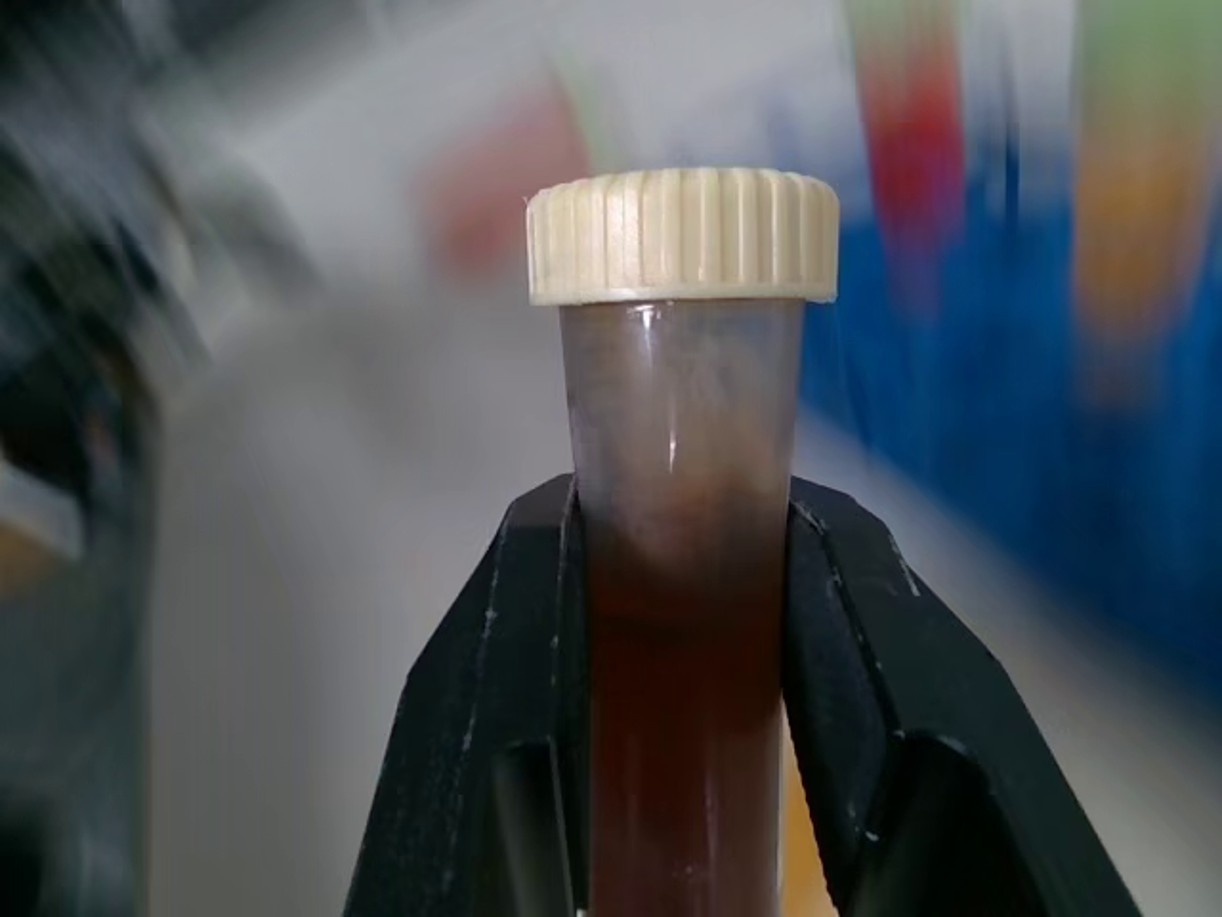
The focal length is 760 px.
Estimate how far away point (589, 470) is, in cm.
8.1
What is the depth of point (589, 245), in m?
0.073
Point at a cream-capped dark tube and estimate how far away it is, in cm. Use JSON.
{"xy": [694, 268], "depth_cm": 7.1}
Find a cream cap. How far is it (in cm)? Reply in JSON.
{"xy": [669, 234], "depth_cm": 7.0}
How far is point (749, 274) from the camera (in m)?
0.071
